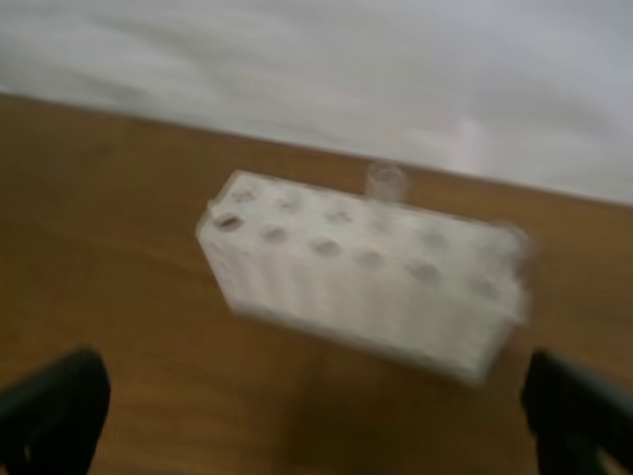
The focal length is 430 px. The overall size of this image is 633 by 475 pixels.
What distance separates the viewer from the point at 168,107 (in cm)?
47.2

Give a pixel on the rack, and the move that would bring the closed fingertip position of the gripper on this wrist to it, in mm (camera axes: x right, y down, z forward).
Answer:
(358, 284), offset (24, -2, 156)

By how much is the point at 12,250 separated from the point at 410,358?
353mm

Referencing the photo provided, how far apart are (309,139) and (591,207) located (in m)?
0.262

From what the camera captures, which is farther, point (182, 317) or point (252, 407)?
point (182, 317)

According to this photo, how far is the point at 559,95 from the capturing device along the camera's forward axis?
12.43 inches

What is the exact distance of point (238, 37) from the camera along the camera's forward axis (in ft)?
1.226

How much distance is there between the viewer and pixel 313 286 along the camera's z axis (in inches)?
10.81

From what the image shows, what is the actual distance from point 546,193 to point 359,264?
0.233 metres

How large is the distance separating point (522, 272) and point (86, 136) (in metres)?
0.466

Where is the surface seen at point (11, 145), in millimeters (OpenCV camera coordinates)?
(-344, -103, 482)

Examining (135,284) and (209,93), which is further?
(209,93)

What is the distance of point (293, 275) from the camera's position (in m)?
0.270

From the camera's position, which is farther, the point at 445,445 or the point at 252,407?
the point at 252,407

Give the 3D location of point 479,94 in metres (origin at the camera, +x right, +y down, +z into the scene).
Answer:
(0.128, -0.112, 0.337)

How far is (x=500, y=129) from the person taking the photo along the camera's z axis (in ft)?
1.159

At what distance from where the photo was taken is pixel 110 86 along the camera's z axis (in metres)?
0.480

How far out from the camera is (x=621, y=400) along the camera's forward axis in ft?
0.233
